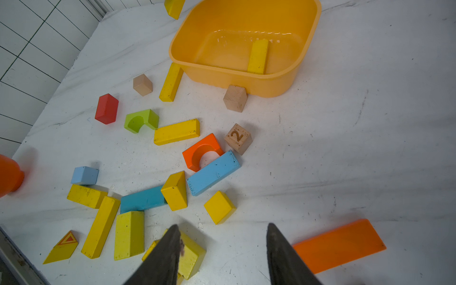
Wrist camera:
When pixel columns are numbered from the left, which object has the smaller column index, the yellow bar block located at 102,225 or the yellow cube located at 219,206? the yellow bar block
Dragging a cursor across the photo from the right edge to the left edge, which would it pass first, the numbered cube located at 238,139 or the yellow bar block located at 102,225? the numbered cube
